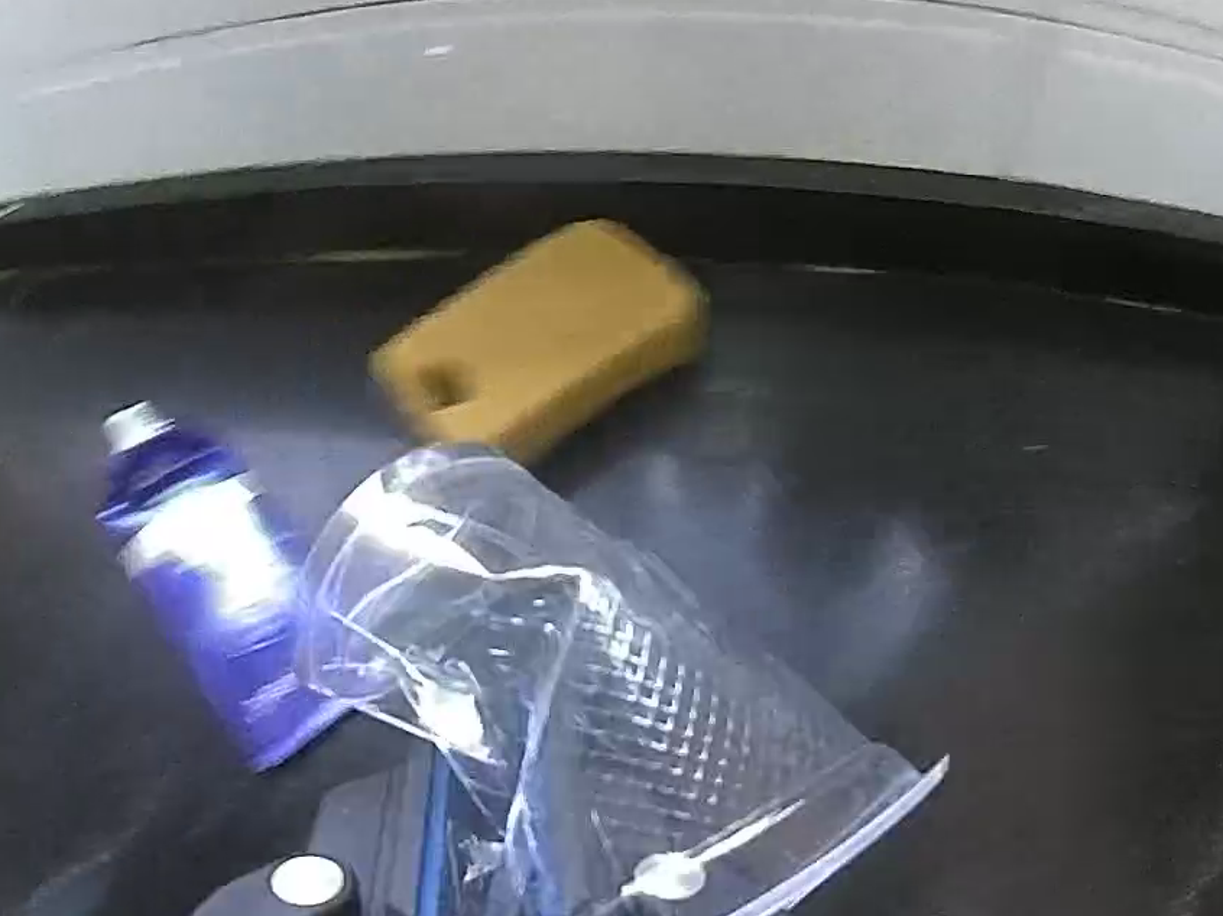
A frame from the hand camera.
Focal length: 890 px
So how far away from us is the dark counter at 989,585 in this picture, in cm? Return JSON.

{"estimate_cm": 25.0}

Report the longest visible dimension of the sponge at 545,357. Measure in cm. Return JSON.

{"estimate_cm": 11.3}

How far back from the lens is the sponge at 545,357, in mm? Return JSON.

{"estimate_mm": 295}

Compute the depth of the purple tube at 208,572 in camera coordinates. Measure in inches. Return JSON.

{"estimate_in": 11.7}

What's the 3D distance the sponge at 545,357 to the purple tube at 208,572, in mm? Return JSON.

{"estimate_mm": 137}

